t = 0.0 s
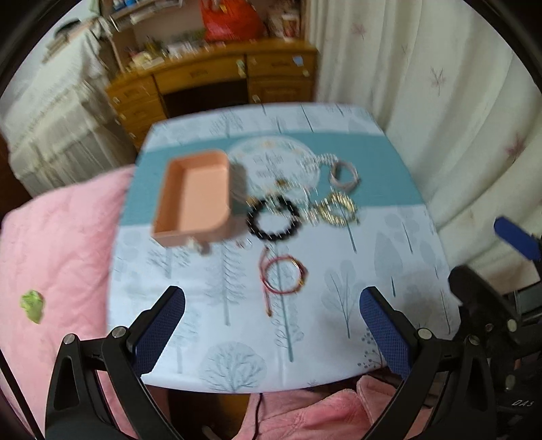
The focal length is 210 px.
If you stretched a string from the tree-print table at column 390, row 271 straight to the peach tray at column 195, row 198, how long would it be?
Between the tree-print table at column 390, row 271 and the peach tray at column 195, row 198, the distance is 37.6 cm.

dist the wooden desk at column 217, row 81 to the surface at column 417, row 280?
The wooden desk at column 217, row 81 and the surface at column 417, row 280 are 113.9 cm apart.

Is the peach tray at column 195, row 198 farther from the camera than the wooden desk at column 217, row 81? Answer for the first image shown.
no

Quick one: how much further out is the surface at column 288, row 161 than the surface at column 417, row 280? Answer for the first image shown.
The front-to-back separation from the surface at column 417, row 280 back to the surface at column 288, row 161 is 12.2 cm.

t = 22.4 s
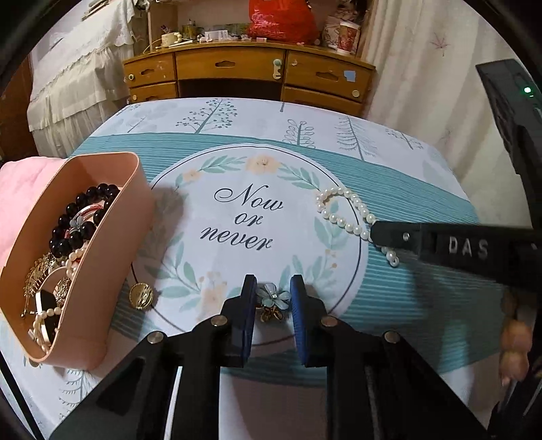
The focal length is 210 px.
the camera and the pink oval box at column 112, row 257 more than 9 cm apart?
yes

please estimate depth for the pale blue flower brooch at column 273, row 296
The z-distance from the camera to the pale blue flower brooch at column 273, row 296 is 12.5 cm.

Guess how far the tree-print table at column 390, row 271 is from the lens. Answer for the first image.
The depth of the tree-print table at column 390, row 271 is 30.7 cm.

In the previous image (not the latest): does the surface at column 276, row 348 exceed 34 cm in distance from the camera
no

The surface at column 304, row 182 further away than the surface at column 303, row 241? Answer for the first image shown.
yes

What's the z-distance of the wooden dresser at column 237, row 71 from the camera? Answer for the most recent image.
In camera coordinates, the wooden dresser at column 237, row 71 has a depth of 66.4 cm.

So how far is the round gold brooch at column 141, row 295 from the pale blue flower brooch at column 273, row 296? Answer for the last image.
The segment joining the round gold brooch at column 141, row 295 and the pale blue flower brooch at column 273, row 296 has a length of 8.8 cm.

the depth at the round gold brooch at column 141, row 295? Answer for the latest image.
The round gold brooch at column 141, row 295 sits 11.4 cm from the camera.

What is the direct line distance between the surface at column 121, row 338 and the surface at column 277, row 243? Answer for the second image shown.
A string stretched from the surface at column 121, row 338 to the surface at column 277, row 243 would measure 13.3 cm.

